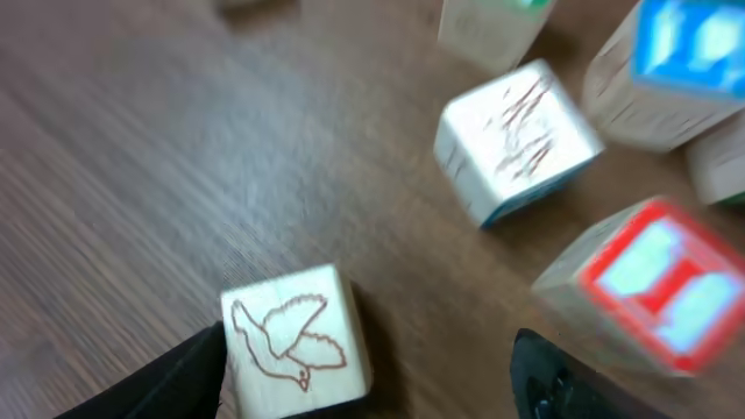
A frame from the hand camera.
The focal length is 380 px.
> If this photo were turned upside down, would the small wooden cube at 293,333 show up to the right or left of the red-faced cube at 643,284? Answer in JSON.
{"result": "right"}
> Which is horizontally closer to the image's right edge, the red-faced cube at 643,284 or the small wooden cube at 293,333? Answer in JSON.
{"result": "the red-faced cube"}
